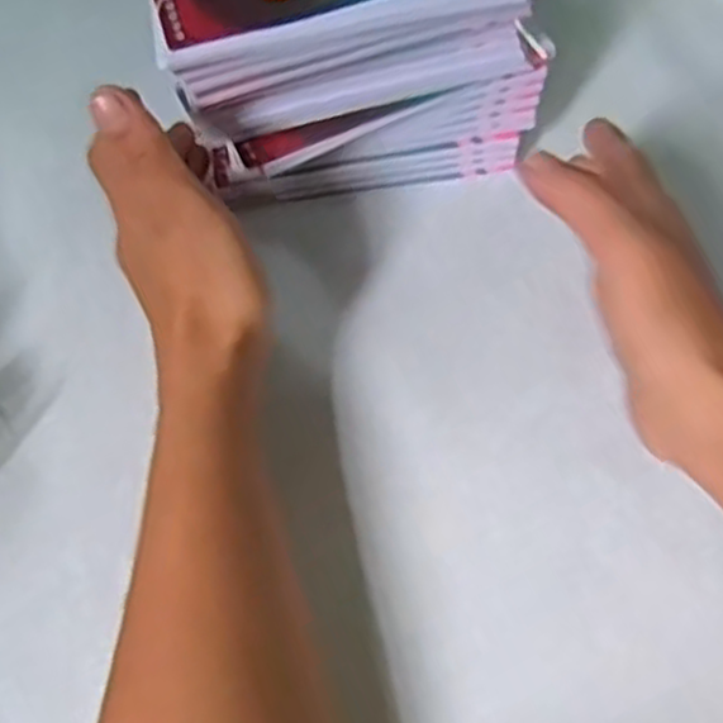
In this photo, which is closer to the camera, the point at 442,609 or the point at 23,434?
the point at 442,609

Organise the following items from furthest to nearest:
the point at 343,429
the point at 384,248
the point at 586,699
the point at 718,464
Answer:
1. the point at 384,248
2. the point at 343,429
3. the point at 586,699
4. the point at 718,464

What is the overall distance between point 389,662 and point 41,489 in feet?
0.518

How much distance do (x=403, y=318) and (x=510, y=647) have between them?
14.7 centimetres

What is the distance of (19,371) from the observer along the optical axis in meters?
0.421

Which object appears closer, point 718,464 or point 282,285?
point 718,464

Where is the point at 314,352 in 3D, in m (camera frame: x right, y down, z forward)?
(-0.020, -0.004, 0.414)

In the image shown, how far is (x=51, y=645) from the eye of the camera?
0.371 metres

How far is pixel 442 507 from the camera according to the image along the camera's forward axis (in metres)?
0.382

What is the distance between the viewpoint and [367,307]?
430mm

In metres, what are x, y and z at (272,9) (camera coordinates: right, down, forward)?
(-0.035, -0.137, 0.361)

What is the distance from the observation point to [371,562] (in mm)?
372

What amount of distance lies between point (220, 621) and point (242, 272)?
121 millimetres

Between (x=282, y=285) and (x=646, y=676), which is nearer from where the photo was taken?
(x=646, y=676)

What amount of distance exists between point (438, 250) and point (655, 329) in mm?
167

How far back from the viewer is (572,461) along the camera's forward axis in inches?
15.24

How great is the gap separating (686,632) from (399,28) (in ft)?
0.831

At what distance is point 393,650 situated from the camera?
35.6cm

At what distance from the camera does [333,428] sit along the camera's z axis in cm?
39.6

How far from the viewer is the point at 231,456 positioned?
34.3 centimetres

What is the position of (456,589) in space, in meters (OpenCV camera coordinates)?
(0.036, 0.085, 0.366)

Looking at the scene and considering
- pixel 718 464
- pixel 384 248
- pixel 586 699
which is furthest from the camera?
pixel 384 248

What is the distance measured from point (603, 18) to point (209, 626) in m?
0.394
